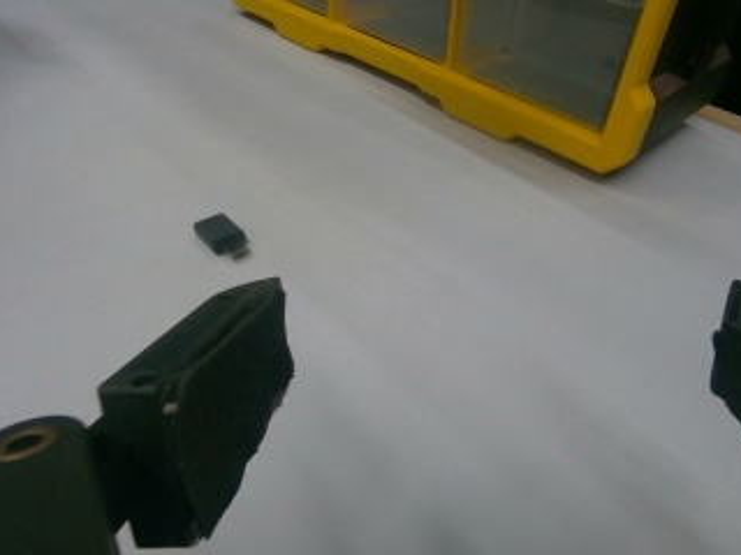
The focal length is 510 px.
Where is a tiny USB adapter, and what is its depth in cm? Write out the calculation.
Location: (223, 237)
Edges: (207, 220), (243, 256)
Size in the image = √((243 - 207)² + (256 - 220)²) = 51 px
True size ≈ 2.3 cm
Distance from the camera = focal length · true size / size in the image = 510 · 2.3 / 51 = 23.0 cm
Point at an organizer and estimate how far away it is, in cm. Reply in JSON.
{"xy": [580, 75], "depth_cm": 27.8}
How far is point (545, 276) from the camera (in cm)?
22.7
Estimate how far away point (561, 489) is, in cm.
15.2
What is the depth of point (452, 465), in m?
0.155
